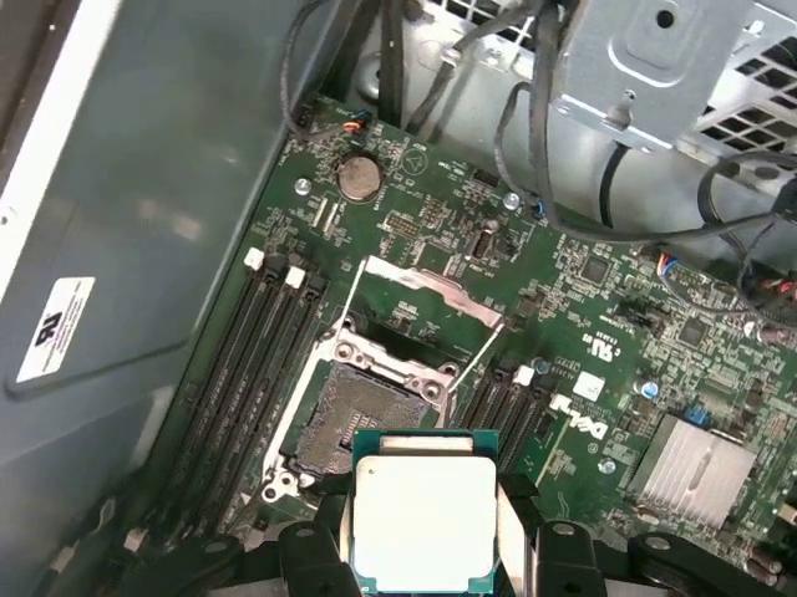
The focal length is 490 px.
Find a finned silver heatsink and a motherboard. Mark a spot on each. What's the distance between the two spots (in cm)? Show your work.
Finned silver heatsink: at (690, 475), depth: about 24.0 cm
Motherboard: at (400, 295), depth: about 24.6 cm
Gap in the image plane: about 16.8 cm
Depth gap = 24.6 - 24.0 = 0.6 cm
Distance = sqrt(gap in the image plane^2 + depth gap^2) = sqrt(16.8^2 + 0.6^2) = 16.8 cm
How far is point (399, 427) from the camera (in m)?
0.24
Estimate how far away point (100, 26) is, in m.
0.09
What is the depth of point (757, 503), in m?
0.25
